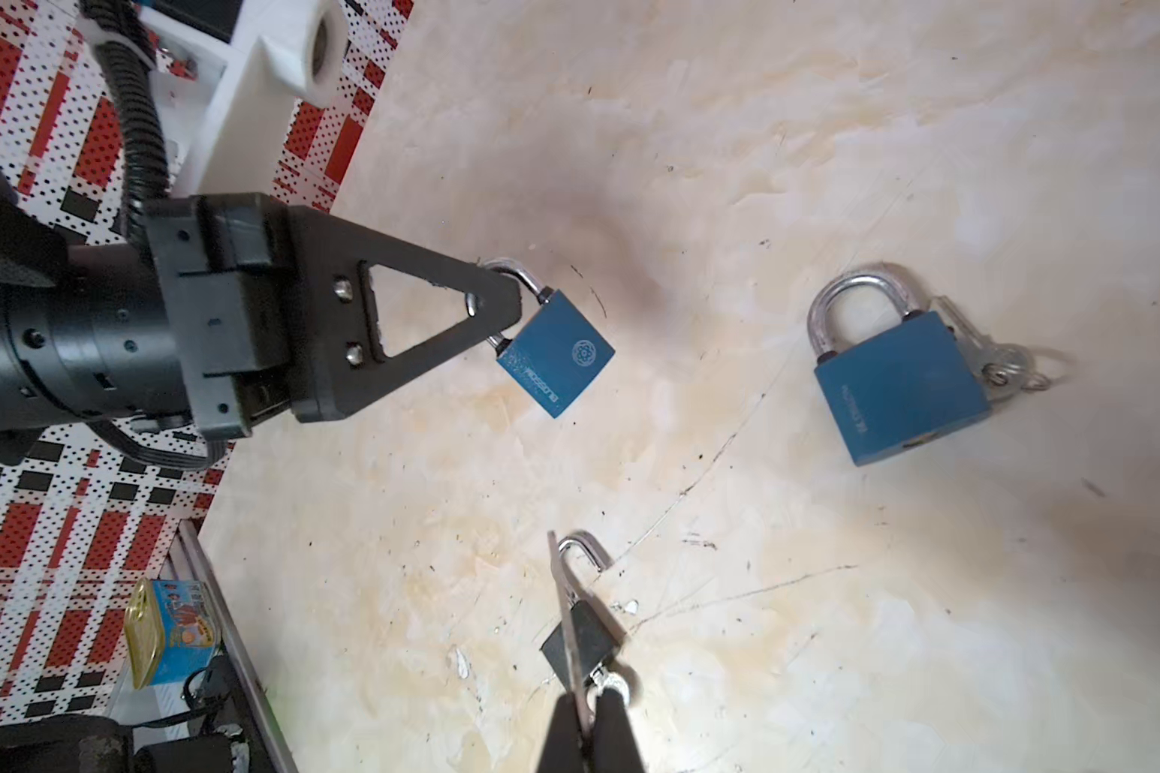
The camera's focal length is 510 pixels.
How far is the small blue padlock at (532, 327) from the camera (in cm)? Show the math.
Physical size: about 3.6 cm
Opposite edges: (498, 362), (565, 295)
Apparent size = sqrt((565 - 498)^2 + (362 - 295)^2) = 95 px
Distance = focal length * physical size / apparent size = 510 * 3.6 / 95 = 19.3 cm
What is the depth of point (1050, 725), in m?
0.152
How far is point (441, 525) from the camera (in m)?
0.328
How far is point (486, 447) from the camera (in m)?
0.319
